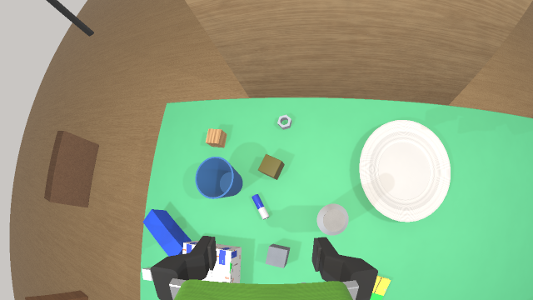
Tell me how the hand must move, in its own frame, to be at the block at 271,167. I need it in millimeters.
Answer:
right by 12 mm; up by 4 mm; forward by 286 mm
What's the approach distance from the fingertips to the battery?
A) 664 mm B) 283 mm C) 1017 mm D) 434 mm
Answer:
B
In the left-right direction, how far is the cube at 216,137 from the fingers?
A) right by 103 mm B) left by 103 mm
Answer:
B
